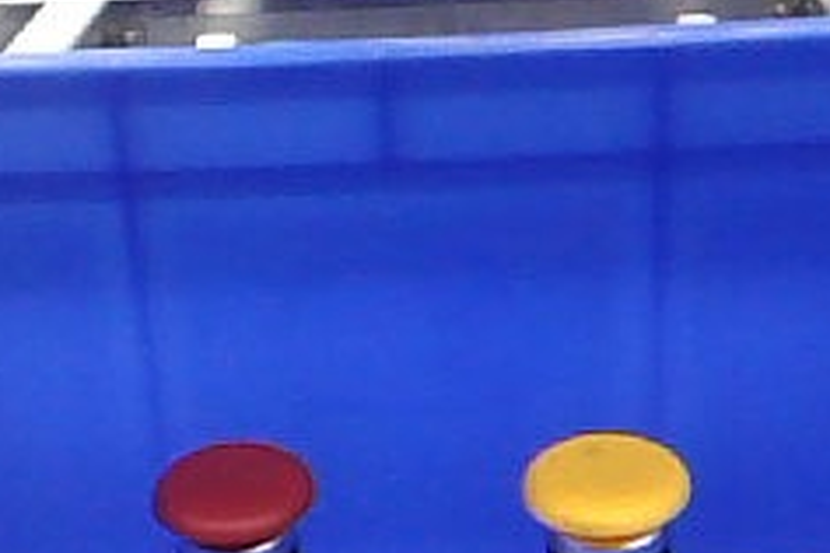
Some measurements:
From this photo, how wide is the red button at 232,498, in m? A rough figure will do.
About 0.04 m, judging by the image.

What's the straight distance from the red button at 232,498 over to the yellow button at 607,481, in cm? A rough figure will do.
It comes to 9 cm.

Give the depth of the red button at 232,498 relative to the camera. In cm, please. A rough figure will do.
The red button at 232,498 sits about 41 cm away.

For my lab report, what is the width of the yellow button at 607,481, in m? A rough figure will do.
About 0.04 m.

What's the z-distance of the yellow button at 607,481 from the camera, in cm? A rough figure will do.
Roughly 40 cm.

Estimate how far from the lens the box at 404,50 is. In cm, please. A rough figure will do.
Maybe 44 cm.

